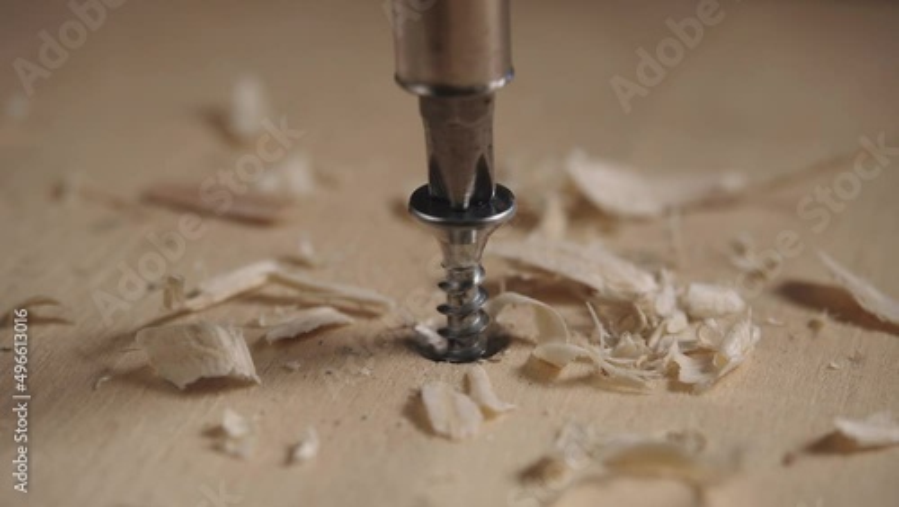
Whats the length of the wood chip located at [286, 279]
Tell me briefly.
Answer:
Around 14 millimetres, longest side.
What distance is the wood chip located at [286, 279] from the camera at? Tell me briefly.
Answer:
Somewhere near 129 millimetres.
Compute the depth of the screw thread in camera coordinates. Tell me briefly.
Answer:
Somewhere near 117 millimetres.
